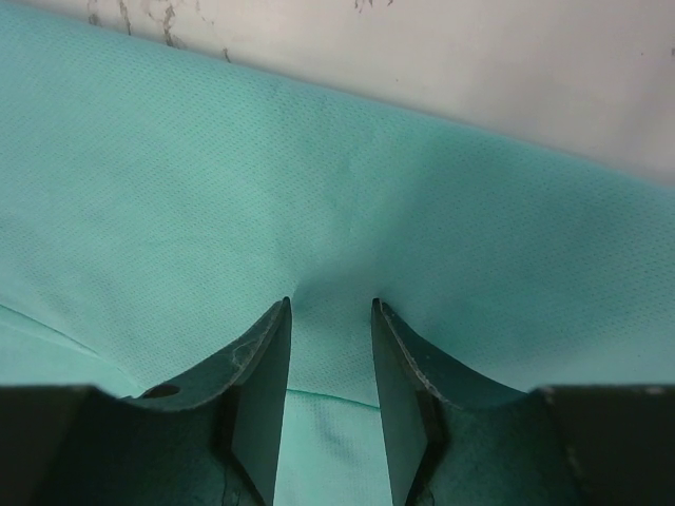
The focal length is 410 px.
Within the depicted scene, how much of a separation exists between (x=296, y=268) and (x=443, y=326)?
57mm

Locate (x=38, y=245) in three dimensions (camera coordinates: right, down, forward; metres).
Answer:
(-0.127, -0.004, 0.175)

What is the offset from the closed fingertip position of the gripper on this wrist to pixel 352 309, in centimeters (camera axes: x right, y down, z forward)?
(0.8, 0.0, 0.4)

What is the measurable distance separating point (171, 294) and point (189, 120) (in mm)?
70

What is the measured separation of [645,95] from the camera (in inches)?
4.53

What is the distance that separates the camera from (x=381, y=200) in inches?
5.48

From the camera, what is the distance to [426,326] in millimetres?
147

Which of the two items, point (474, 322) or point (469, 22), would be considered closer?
point (469, 22)

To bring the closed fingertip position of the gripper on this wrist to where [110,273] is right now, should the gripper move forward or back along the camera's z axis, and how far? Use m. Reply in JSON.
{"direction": "forward", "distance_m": 0.023}

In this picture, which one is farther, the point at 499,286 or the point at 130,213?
the point at 130,213

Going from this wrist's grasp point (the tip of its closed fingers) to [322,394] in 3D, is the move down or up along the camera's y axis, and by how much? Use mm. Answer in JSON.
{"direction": "down", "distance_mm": 37}

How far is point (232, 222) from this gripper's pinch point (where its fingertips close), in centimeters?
4.9

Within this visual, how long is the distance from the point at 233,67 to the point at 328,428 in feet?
0.473

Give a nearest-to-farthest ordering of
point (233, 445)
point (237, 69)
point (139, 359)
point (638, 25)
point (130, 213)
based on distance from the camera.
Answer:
1. point (233, 445)
2. point (638, 25)
3. point (237, 69)
4. point (130, 213)
5. point (139, 359)

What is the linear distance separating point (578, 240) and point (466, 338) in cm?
4.8

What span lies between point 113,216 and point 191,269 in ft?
0.124

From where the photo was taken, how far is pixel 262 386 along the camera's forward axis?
0.091 meters

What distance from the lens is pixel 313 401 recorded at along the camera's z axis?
171mm

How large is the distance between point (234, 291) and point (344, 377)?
0.182 ft

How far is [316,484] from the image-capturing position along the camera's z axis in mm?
185

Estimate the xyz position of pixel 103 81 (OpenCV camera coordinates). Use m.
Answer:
(-0.083, -0.062, 0.146)

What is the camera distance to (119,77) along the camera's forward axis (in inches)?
5.68

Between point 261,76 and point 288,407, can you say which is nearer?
point 261,76

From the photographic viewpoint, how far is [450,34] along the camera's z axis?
12.0cm

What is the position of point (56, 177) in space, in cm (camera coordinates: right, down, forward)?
(-11.1, -3.0, 16.3)

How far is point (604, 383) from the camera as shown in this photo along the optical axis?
0.458ft

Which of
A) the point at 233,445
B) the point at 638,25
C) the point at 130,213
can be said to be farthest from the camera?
the point at 130,213
